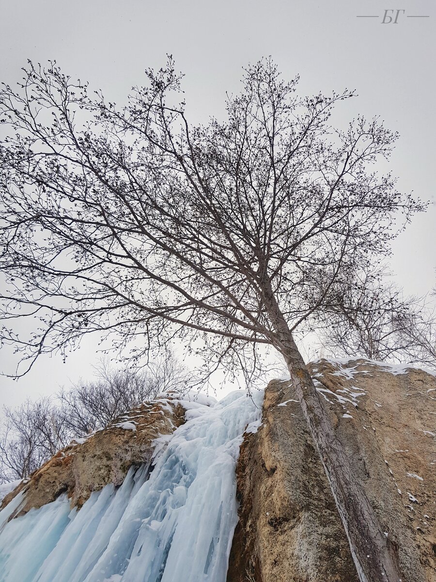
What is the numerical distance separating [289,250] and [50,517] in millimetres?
6852

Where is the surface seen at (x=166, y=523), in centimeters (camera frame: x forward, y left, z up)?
(418, 80, -361)

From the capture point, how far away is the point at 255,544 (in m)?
3.53

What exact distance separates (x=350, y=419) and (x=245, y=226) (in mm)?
3516

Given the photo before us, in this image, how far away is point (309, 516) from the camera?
3146 millimetres

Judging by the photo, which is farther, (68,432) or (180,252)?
(68,432)

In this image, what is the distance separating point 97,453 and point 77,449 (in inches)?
35.7

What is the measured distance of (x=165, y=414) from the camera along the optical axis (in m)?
6.74

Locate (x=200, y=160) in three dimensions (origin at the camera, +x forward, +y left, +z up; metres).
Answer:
(5.18, 0.33, 2.51)

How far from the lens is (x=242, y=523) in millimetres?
3936

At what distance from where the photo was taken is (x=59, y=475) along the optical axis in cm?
596

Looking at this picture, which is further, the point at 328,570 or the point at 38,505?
the point at 38,505

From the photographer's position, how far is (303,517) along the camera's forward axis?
3150mm

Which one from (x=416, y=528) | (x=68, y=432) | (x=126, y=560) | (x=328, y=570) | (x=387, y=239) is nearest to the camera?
(x=328, y=570)

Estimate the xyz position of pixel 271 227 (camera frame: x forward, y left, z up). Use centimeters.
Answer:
(461, -92, 108)

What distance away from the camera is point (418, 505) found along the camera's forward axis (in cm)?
336

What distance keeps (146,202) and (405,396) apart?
5.72m

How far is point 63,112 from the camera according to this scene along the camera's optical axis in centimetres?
408

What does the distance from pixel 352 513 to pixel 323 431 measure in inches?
26.2

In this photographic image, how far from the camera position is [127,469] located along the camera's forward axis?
17.8ft

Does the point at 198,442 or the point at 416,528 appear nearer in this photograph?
the point at 416,528

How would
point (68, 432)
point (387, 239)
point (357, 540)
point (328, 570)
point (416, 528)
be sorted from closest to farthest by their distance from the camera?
point (357, 540) < point (328, 570) < point (416, 528) < point (387, 239) < point (68, 432)

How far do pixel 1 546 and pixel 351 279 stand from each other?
838 centimetres
